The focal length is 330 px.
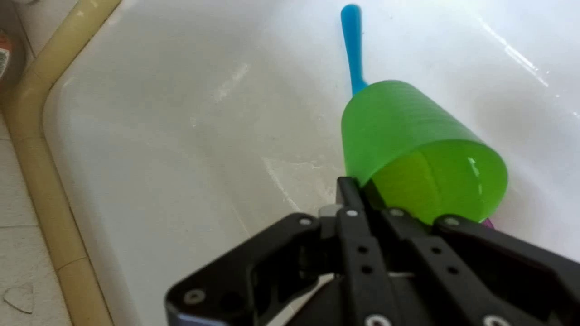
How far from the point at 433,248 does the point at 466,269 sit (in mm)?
11

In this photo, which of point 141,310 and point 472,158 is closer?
point 472,158

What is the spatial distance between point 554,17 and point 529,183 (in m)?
0.154

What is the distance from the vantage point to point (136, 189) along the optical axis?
0.379m

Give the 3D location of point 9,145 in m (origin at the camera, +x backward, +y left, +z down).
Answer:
(-0.354, 0.300, -0.020)

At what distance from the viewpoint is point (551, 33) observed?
305 millimetres

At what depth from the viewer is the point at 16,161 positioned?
1.142 ft

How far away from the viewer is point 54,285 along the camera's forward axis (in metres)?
0.298

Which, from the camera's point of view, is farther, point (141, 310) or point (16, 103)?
point (16, 103)

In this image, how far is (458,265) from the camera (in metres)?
0.091

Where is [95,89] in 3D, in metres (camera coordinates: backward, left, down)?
(-0.373, 0.221, -0.084)

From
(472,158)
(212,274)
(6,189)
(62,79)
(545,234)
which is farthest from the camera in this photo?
(62,79)

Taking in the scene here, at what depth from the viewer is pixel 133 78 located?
395 millimetres

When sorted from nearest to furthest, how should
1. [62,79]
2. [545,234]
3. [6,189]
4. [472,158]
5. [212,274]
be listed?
[212,274] < [472,158] < [545,234] < [6,189] < [62,79]

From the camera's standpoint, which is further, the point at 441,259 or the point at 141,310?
the point at 141,310

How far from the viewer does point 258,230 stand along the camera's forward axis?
0.416 metres

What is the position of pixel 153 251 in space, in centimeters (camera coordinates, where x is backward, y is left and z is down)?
(-35.1, 14.6, 9.1)

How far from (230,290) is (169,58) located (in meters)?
0.377

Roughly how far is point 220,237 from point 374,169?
11.73 inches

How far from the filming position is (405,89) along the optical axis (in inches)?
7.49

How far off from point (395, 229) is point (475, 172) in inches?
3.25

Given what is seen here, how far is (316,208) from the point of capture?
0.390 meters

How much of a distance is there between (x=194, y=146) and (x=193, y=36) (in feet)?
0.475
